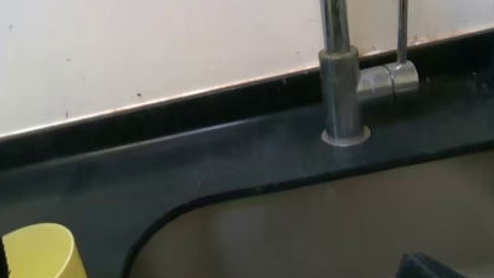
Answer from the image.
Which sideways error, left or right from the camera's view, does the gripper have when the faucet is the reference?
left
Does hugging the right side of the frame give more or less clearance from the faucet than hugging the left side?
less
